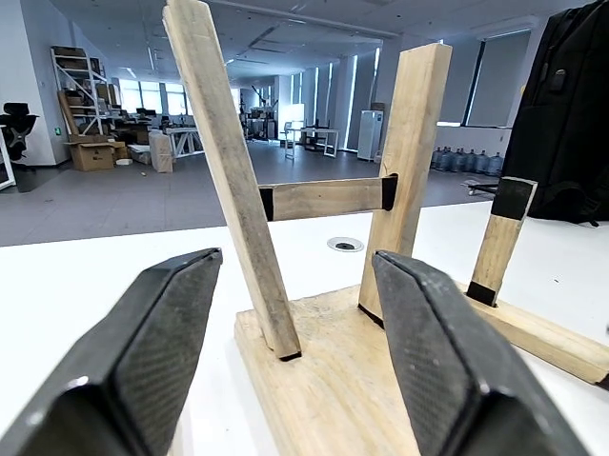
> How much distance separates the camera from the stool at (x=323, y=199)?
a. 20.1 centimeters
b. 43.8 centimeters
a.
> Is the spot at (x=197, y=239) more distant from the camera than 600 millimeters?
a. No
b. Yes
a.
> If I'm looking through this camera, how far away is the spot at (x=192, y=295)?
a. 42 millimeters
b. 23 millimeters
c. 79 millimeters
c.
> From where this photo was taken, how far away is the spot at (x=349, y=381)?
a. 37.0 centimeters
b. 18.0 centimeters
b.
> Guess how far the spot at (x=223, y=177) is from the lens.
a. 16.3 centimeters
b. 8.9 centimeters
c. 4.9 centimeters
a.
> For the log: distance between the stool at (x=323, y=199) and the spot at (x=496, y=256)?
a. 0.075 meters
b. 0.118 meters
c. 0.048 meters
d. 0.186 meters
d.
